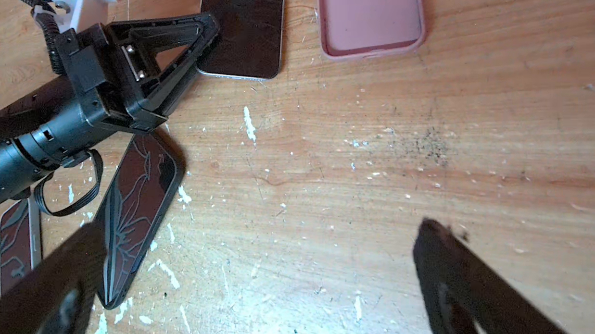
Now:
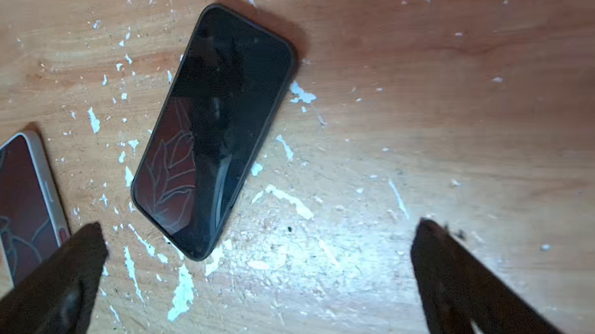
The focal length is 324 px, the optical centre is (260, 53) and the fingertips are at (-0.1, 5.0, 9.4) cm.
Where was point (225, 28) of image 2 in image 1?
[146, 143]
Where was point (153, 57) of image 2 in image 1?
[110, 154]
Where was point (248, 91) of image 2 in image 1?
[152, 189]
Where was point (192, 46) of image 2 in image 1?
[129, 151]
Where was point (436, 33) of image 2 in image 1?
[256, 167]
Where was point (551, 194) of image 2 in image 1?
[303, 291]
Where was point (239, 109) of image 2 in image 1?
[146, 200]
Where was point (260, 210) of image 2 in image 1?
[151, 277]
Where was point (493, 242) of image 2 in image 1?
[270, 322]
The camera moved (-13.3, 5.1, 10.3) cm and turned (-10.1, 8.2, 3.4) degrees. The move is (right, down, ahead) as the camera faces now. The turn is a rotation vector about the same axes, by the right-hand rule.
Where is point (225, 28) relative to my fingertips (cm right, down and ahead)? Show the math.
Same point in image 1: (146, 143)
Lens distortion: small
Without the rotation = (146, 143) rotated by (10.1, -8.2, -3.4) degrees = (100, 95)
Disparity in x = 100 − 225 = -125 px
Pixels from centre = 100 − 260 = -160 px
Depth = (focal length × move right − pixels from centre × move ahead) ÷ disparity = (324 × (-13.3) − (-160) × 10.3) ÷ (-125) = (-4309.2 − (-1648)) ÷ (-125) = -2661.2 ÷ (-125) = 21.3 cm
Right of the camera = (x − centre x) × depth ÷ focal length = (225 − 260) × 21.3 ÷ 324 = -2.3 cm
Down from the camera = (y − centre y) × depth ÷ focal length = (28 − 53) × 21.3 ÷ 324 = -1.6 cm
From the fingertips = (right, down, depth) − fingertips = (-2.3, -1.6, 21.3) − (-0.1, 5.0, 9.4) = (-2.2, -6.6, 11.9) cm
Between the fingers? no
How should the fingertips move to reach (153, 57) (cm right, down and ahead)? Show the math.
Same point in image 1: (110, 154)
Lens distortion: small
Without the rotation = (110, 154) rotated by (10.1, -8.2, -3.4) degrees = (62, 110)
Disparity in x = 62 − 153 = -91 px
Pixels from centre = 62 − 260 = -198 px
Depth = (focal length × move right − pixels from centre × move ahead) ÷ disparity = (324 × (-13.3) − (-198) × 10.3) ÷ (-91) = (-4309.2 − (-2039.4)) ÷ (-91) = -2269.8 ÷ (-91) = 24.9 cm
Right of the camera = (x − centre x) × depth ÷ focal length = (153 − 260) × 24.9 ÷ 324 = -8.2 cm
Down from the camera = (y − centre y) × depth ÷ focal length = (57 − 53) × 24.9 ÷ 324 = 0.3 cm
From the fingertips = (right, down, depth) − fingertips = (-8.2, 0.3, 24.9) − (-0.1, 5.0, 9.4) = (-8.1, -4.7, 15.5) cm
Between the fingers? no
